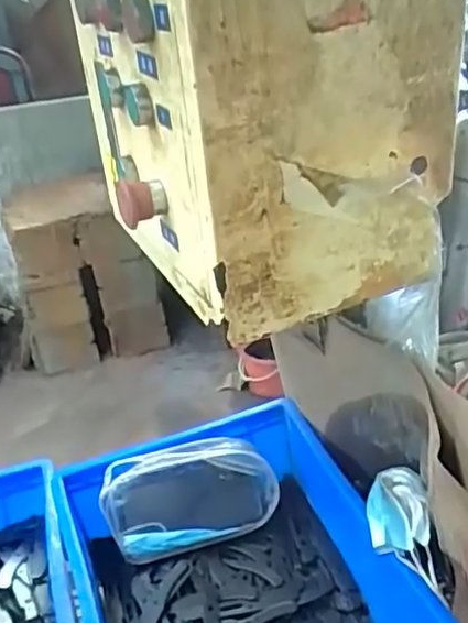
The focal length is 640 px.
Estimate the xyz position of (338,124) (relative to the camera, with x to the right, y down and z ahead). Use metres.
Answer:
(0.071, -0.126, 0.431)

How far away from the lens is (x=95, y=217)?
2075 millimetres

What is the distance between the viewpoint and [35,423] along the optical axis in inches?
91.73

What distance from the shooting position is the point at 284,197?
43.7cm

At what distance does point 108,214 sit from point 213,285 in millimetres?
1702

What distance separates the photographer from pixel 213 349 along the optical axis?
230.9cm

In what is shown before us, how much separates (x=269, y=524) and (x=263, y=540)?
0.84 inches

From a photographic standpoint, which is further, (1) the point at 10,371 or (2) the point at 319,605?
(1) the point at 10,371

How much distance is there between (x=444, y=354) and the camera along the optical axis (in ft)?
1.97

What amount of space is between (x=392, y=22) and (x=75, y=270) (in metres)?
1.92

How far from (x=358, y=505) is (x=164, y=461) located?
233 millimetres

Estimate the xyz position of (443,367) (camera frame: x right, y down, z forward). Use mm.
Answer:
(197, 52, 599)

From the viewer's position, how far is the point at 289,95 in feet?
1.33

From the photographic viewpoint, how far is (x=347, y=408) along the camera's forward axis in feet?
2.33

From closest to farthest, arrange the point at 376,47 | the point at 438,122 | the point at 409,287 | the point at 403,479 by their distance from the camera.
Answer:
the point at 376,47 < the point at 438,122 < the point at 409,287 < the point at 403,479

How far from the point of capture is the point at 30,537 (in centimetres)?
78.0

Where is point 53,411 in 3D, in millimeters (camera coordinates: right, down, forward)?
(-642, 355, 2348)

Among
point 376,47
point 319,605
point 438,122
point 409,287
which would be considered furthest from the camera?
point 319,605

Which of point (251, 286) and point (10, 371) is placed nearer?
point (251, 286)

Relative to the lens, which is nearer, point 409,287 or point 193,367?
point 409,287

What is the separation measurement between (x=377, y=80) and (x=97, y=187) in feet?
6.26

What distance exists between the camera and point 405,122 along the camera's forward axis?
1.483ft

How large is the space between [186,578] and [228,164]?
512 mm
